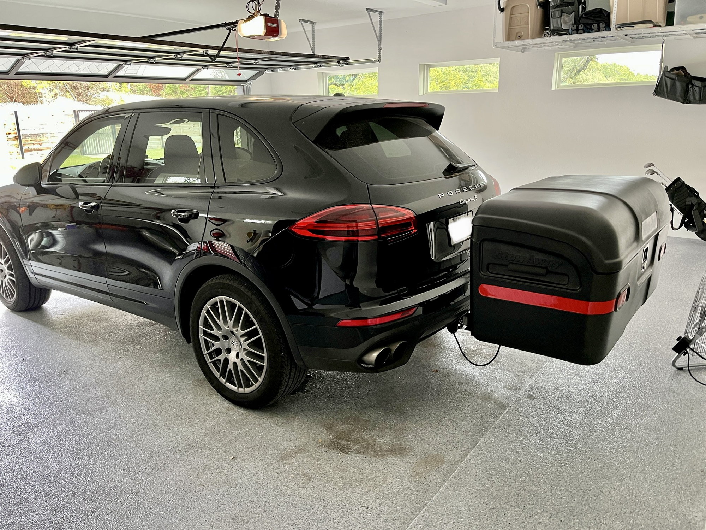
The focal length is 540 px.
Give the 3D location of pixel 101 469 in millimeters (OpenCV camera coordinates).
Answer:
(-1081, 875, 2314)

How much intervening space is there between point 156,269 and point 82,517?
126 centimetres

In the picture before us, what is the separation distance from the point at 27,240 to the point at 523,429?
344 cm

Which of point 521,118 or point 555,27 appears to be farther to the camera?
point 521,118

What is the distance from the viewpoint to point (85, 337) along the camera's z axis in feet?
12.3

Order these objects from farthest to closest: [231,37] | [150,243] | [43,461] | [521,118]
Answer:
[231,37] > [521,118] > [150,243] > [43,461]

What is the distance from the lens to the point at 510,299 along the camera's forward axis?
2205mm

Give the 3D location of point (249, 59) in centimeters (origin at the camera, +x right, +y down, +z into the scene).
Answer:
(-158, -313, 823)

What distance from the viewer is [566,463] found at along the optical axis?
2270mm

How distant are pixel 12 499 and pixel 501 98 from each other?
823cm

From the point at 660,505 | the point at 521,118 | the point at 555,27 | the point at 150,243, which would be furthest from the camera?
the point at 521,118

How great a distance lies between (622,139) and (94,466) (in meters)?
7.52

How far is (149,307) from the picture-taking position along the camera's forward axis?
9.98 feet

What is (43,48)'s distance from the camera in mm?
6168

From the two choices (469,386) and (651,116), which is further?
(651,116)

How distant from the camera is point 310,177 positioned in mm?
2352

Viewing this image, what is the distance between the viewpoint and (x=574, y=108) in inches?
308

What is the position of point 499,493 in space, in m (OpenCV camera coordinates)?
(0.57, 0.88, 2.08)

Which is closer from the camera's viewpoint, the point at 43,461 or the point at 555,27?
the point at 43,461

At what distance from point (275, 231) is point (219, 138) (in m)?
0.67

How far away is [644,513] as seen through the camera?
1958 mm

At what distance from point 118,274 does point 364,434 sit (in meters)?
1.71

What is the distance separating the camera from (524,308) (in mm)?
2178
